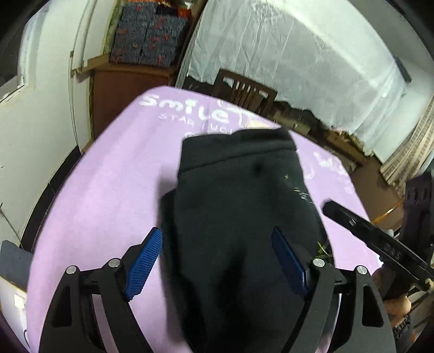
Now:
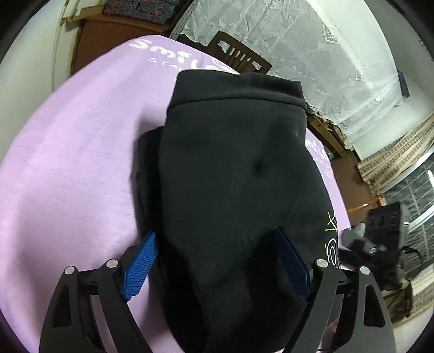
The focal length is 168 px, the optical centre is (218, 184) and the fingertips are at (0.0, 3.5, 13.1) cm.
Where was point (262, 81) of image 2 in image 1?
[251, 136]
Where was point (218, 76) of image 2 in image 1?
[214, 140]
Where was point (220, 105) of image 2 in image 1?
[218, 166]
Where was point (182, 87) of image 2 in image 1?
[185, 155]
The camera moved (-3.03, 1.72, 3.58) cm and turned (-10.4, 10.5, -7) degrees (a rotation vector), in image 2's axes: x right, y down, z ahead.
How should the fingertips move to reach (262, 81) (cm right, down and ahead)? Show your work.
In image 1: (251, 136)
Lens distortion: too large to triangulate
Depth ~ 13.9 cm
Right of the camera ~ 4.3 cm
Down from the camera ~ -10.1 cm
Offset = (right, down, depth) - fingertips = (4.3, -10.1, 13.9) - (0.0, 3.5, 13.1) = (4.3, -13.6, 0.8) cm
If I closed now, would that point be between the fingertips? no
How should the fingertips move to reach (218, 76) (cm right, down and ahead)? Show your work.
In image 1: (214, 140)
Lens distortion: noticeable, but triangulation still works here
With the camera's turn undone = (214, 140) rotated by (10.4, -10.5, 7) degrees = (189, 102)
Shift in x = 189 - 218 = -29 px
Pixels from centre = 189 - 218 = -29 px
Depth = (focal length * move right - pixels from centre * move ahead) / shift = (168 * (-3.03) - (-29) * 3.58) / (-29) = (-509.04 - (-103.82)) / (-29) = -405.22 / (-29) = 14.0 cm
Right of the camera ~ 0.0 cm
Down from the camera ~ -10.5 cm
Offset = (right, down, depth) - fingertips = (0.0, -10.5, 14.0) - (0.0, 3.5, 13.1) = (0.0, -14.0, 0.9) cm
If I closed now, would that point be between the fingertips? no
